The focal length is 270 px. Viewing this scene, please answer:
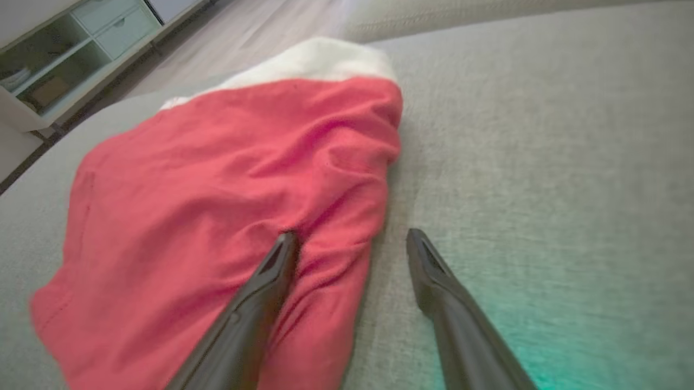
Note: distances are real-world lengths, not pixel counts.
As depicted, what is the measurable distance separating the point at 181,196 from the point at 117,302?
4.7 centimetres

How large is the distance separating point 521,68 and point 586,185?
9.0 cm

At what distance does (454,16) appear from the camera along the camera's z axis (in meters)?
0.33

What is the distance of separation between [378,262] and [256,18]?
223.0 cm

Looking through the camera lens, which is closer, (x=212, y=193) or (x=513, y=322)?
(x=513, y=322)

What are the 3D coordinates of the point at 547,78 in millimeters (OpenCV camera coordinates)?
(105, -73, 137)

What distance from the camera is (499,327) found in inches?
3.16

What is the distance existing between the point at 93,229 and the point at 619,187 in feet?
0.69

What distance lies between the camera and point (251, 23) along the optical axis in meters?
1.71

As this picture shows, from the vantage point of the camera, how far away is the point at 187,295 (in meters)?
0.09

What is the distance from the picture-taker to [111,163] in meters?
0.12

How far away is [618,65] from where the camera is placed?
0.13 meters

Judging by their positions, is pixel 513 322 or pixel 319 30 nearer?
pixel 513 322

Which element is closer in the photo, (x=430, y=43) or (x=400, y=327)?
(x=400, y=327)

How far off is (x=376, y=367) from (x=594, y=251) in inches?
3.15

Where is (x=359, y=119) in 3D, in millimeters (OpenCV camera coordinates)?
(5, -38, 105)

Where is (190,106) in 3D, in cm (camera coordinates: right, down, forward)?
(-8.5, -5.9, 14.2)

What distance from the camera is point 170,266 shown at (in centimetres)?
9.7

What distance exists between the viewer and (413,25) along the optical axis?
1.147ft

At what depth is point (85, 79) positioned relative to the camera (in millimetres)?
1506

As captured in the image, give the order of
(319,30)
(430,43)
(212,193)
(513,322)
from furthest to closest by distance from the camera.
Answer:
(319,30) → (430,43) → (212,193) → (513,322)

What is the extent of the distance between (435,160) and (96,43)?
7.191 feet

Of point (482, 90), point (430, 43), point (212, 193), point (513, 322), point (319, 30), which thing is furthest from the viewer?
point (319, 30)
